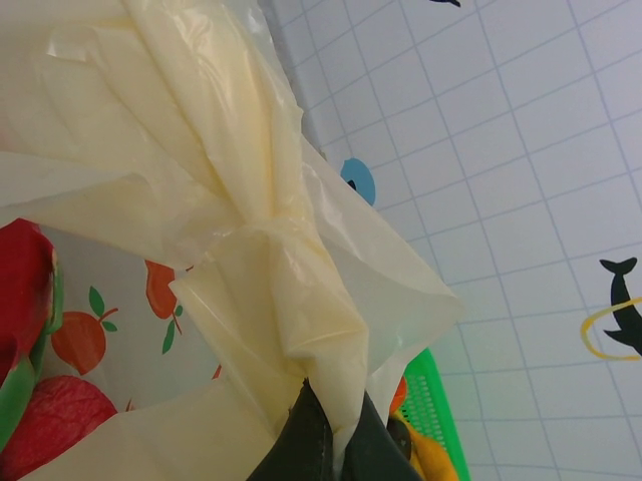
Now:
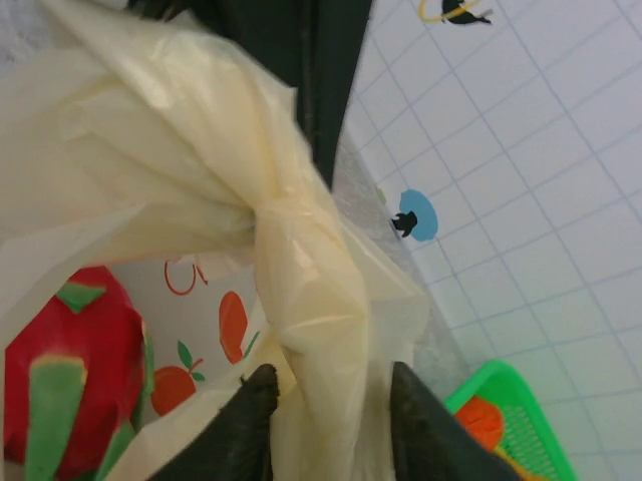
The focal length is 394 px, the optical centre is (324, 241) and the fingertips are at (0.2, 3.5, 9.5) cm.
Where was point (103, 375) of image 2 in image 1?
[2, 305]
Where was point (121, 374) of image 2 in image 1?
[23, 306]
